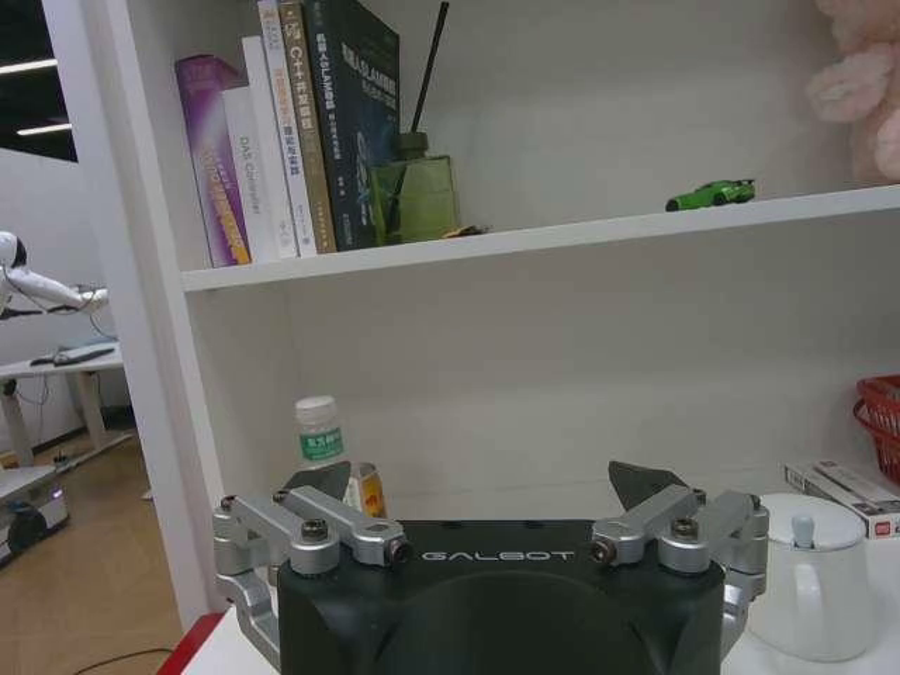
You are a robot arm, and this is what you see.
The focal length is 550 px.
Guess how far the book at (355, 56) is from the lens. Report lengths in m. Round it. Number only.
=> 0.56
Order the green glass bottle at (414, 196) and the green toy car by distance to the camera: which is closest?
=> green toy car
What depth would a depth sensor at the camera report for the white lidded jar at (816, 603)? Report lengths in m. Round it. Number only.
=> 0.40
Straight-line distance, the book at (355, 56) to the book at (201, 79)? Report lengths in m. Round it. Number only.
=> 0.15
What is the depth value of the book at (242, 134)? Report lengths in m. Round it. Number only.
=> 0.54
